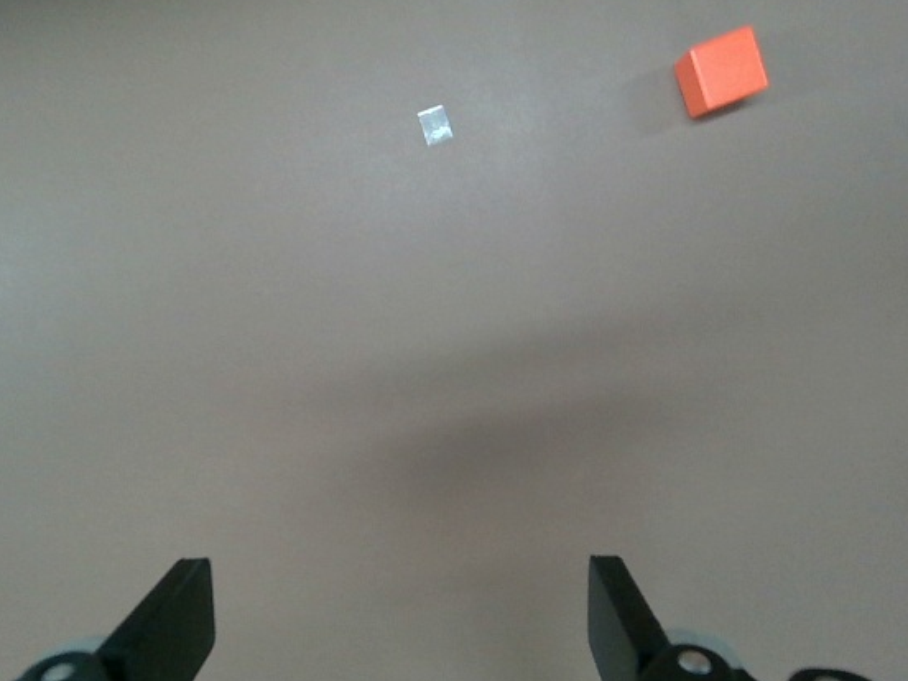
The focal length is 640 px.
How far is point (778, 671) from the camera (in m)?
0.623
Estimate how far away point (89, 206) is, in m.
0.597
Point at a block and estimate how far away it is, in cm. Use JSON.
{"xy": [721, 73], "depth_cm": 48.9}
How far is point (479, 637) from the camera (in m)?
0.642
